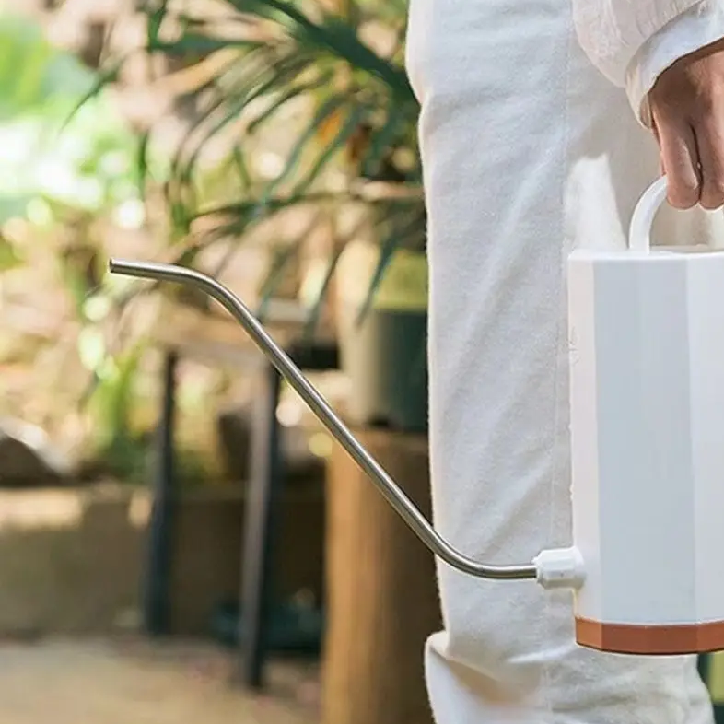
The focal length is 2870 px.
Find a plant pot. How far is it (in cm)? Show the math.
Location: (383, 336)
Opposite edges: (372, 240), (392, 428)
Apparent size = √((392 − 372)² + (428 − 240)²) = 189 px
True size ≈ 17.8 cm
Distance = focal length × true size / apparent size = 2870 × 17.8 / 189 = 270.3 cm
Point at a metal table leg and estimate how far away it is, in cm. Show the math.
Location: (259, 529)
Opposite edges: (251, 686), (270, 366)
Apparent size = √((270 − 251)² + (686 − 366)²) = 321 px
True size ≈ 35.9 cm
Distance = focal length × true size / apparent size = 2870 × 35.9 / 321 = 321.0 cm
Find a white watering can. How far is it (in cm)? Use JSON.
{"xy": [645, 439], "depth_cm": 149.5}
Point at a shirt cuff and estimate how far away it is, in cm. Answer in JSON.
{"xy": [710, 31], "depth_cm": 151.6}
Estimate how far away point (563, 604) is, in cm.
166.6
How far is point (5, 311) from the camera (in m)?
3.888
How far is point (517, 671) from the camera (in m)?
1.678
